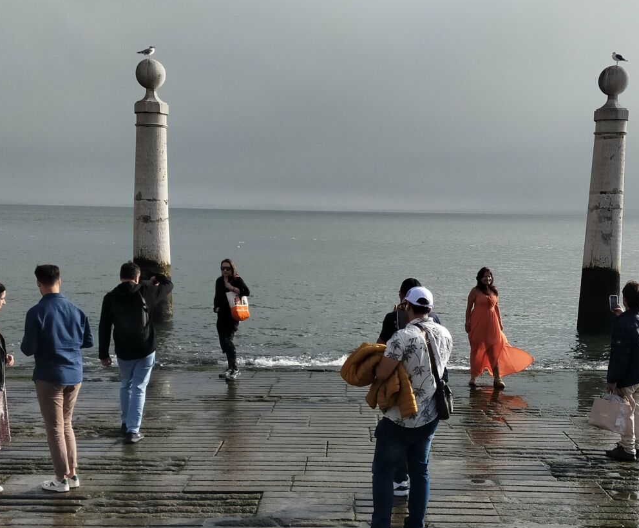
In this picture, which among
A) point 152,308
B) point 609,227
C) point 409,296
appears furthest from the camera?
point 609,227

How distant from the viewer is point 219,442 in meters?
8.93

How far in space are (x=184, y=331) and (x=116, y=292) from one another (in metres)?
16.8

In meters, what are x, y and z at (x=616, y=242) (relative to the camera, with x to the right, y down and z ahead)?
(7.46, -0.54, 19.95)

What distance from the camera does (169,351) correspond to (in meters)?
20.5

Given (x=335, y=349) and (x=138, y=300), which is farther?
(x=335, y=349)

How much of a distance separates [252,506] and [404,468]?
4.51 ft

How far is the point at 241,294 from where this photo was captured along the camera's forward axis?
39.6 feet

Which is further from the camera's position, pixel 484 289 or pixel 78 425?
pixel 484 289

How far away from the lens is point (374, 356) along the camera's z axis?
18.6ft

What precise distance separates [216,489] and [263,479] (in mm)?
511

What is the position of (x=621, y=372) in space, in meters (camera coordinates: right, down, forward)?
(3.03, 1.10, 7.94)

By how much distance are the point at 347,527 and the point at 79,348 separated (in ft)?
8.94

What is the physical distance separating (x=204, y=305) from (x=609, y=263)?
59.2 ft

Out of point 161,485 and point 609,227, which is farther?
point 609,227

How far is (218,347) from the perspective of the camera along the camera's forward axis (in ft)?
70.2

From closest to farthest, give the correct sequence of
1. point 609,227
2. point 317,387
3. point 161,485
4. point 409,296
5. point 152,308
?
point 409,296, point 161,485, point 152,308, point 317,387, point 609,227

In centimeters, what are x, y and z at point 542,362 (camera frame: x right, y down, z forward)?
(535, 238, 1905)

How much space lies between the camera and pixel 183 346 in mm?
21596

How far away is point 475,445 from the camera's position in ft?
29.2

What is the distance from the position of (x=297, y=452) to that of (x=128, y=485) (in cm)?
192

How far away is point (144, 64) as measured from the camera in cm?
2009

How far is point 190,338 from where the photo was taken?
77.4 feet
